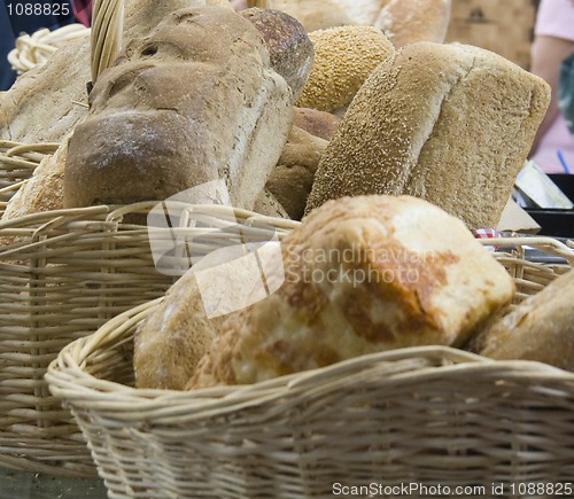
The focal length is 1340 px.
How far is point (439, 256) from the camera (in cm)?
87.5
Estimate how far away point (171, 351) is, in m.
0.99
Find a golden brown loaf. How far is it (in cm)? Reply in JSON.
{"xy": [362, 290], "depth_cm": 84.0}
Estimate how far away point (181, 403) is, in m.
0.85
